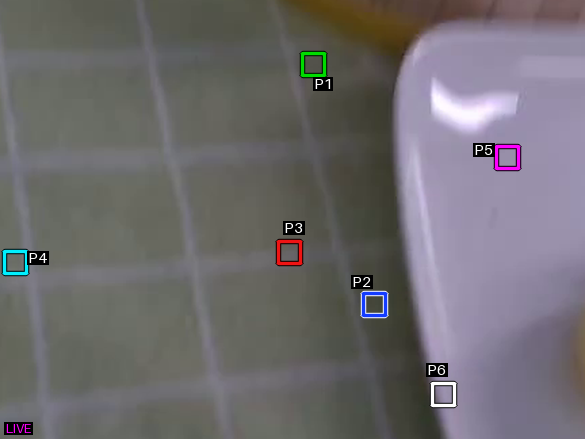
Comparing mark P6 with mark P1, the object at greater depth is mark P1.
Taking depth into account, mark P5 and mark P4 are 17.2 centimetres apart.
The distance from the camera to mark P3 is 39.6 centimetres.
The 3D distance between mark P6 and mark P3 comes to 7.2 centimetres.
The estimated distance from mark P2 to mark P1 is 9.8 centimetres.
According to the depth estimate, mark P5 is 43.0 centimetres from the camera.
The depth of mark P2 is 39.2 centimetres.
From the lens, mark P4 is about 37.3 centimetres away.
